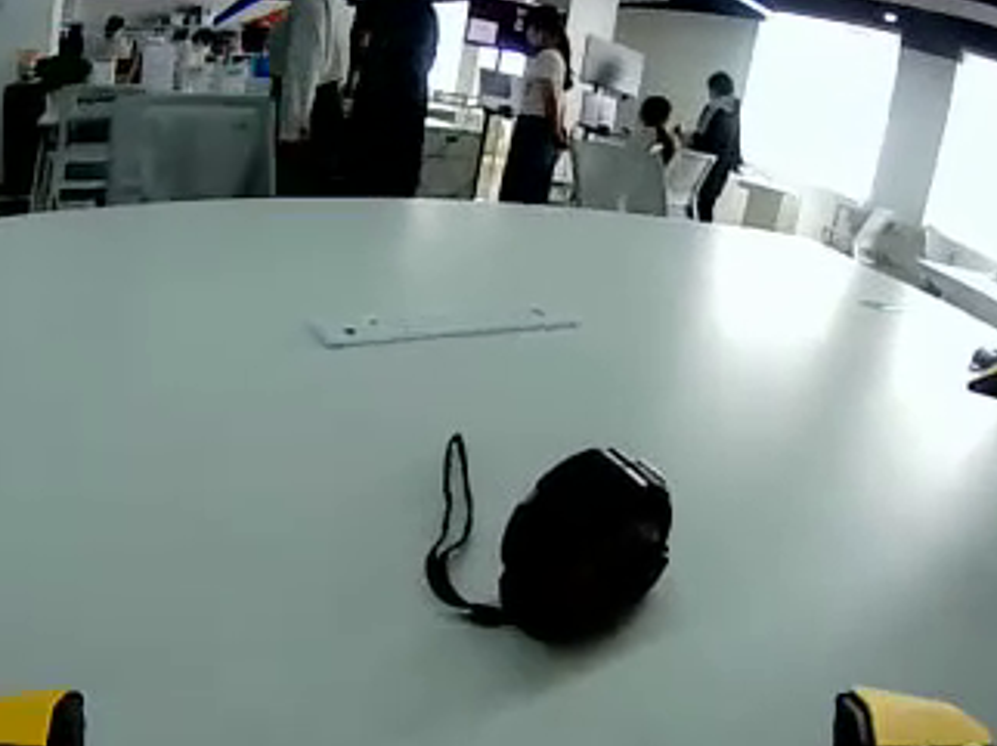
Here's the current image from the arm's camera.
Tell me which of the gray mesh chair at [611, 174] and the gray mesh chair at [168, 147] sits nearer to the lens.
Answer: The gray mesh chair at [168, 147].
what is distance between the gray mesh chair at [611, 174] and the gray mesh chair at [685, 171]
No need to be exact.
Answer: 239cm.
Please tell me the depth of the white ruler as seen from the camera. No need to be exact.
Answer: 60cm.
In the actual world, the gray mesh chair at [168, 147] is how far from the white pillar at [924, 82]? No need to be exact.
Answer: 572cm.
